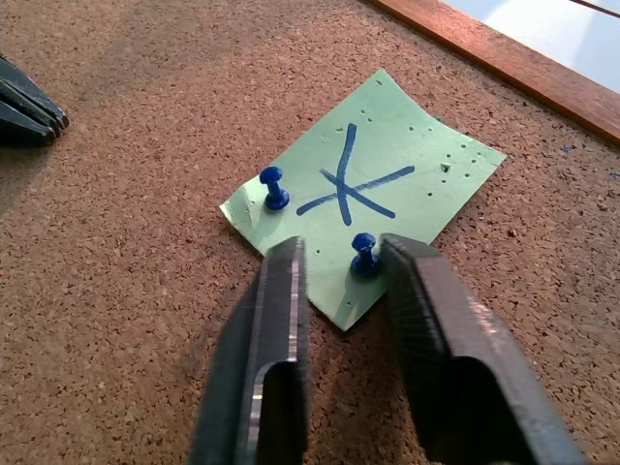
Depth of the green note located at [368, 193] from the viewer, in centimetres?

It's about 11.8 centimetres away.

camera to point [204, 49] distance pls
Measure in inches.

It's 6.2 inches away.

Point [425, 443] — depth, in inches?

Approximately 2.8 inches.

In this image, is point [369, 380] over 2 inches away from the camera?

Yes

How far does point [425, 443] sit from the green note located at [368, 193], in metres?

I'd say 0.070 metres.

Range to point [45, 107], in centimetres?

Its depth is about 13.7 centimetres.

